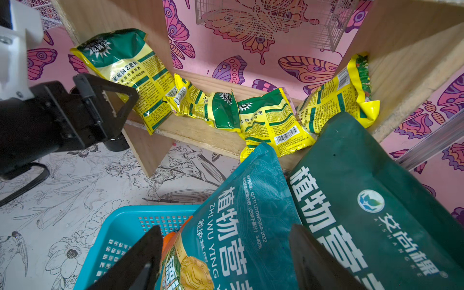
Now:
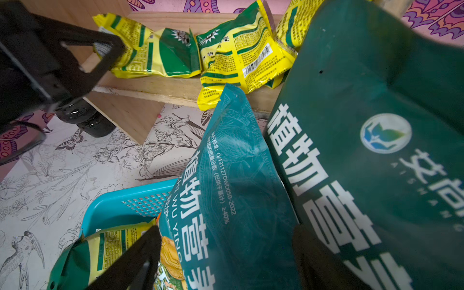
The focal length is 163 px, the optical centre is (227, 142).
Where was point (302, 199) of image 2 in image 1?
[316, 235]
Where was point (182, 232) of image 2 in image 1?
[220, 252]
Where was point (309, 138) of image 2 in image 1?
[323, 194]
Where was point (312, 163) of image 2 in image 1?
[324, 211]
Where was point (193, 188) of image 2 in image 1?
[232, 217]
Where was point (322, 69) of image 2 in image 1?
[335, 154]
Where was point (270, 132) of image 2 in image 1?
[292, 183]
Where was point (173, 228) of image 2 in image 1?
[209, 248]
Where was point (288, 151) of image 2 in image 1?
[307, 199]
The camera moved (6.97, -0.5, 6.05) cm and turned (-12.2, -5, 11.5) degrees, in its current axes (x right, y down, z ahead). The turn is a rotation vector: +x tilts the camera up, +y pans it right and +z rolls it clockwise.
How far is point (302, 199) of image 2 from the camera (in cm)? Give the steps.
Same point in image 1: (316, 235)
Lens distortion: small, but non-square pixels can throw off triangulation
Depth ~ 11.9 cm
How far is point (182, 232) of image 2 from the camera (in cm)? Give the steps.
Same point in image 1: (220, 252)
Lens distortion: small, but non-square pixels can throw off triangulation
Depth ~ 14.8 cm
